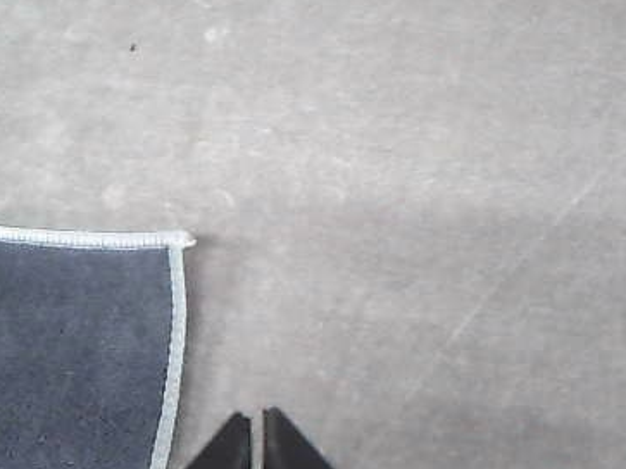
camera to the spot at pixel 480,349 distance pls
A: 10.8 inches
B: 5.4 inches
A

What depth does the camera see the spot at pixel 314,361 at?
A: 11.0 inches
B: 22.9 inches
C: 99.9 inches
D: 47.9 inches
A

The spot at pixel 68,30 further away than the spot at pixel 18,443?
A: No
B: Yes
B

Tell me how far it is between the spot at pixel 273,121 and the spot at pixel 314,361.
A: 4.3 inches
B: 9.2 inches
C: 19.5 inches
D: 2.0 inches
A

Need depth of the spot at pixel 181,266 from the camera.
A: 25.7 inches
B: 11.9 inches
B

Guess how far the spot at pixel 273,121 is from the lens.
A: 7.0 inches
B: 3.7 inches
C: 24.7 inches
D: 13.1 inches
D

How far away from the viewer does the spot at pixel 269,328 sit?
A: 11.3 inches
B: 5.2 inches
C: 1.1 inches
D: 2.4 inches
A

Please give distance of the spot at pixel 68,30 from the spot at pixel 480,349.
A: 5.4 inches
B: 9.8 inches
B

